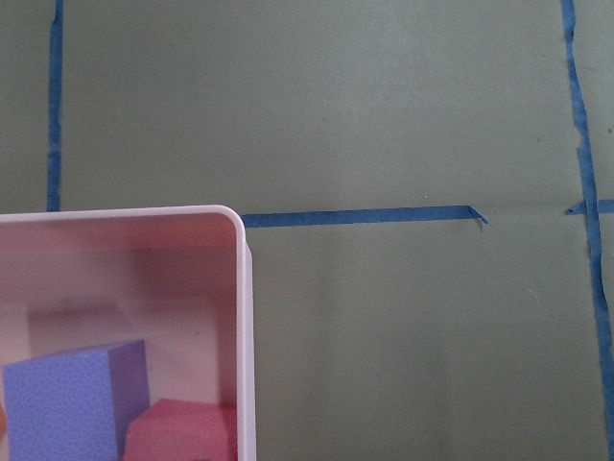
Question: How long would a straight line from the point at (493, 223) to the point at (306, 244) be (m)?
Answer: About 0.139 meters apart.

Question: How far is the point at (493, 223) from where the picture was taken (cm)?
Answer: That's 32.8 centimeters.

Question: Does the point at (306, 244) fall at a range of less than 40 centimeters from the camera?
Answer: yes

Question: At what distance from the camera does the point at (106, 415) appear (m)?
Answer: I'd estimate 0.252 meters.

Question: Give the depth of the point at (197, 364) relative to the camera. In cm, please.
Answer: Estimated at 31.5 centimeters.

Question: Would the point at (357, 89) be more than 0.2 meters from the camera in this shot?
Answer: yes

